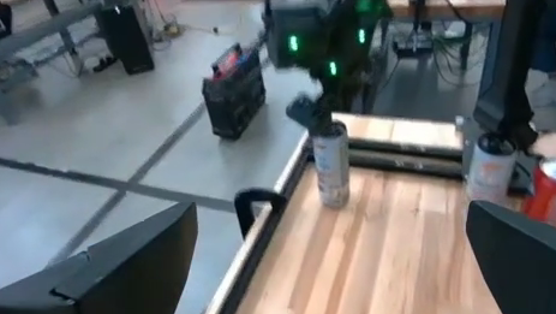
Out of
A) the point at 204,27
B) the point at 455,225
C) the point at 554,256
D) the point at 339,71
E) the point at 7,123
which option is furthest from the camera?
the point at 204,27

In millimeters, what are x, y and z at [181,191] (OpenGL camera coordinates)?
(-510, -186, -2115)

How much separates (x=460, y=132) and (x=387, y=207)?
0.277 metres

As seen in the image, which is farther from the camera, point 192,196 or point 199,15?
point 199,15

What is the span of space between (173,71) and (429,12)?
2.395 meters

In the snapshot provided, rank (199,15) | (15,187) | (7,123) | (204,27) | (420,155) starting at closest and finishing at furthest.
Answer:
(420,155) < (15,187) < (7,123) < (204,27) < (199,15)

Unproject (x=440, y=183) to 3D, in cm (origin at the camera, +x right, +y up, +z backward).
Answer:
(30.4, -4.9, -71.2)

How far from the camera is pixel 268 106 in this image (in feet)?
8.808

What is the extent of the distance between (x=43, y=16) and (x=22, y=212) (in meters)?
1.994

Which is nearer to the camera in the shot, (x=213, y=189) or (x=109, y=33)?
(x=213, y=189)

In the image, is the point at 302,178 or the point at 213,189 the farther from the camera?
the point at 213,189

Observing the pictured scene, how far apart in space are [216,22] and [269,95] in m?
1.815

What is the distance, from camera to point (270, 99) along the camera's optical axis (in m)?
2.778

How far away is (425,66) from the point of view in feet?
8.499

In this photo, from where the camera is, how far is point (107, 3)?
318.6 cm

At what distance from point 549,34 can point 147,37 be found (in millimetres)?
2865

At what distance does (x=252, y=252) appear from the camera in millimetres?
643

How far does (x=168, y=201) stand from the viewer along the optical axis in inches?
81.44

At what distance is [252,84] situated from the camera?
2.516 meters

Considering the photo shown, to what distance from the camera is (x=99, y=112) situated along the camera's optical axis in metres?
2.956

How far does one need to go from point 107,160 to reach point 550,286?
2.626 m

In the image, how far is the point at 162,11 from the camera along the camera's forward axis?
183.38 inches

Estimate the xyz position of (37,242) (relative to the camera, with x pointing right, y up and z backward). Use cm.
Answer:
(-118.4, -42.1, -198.2)
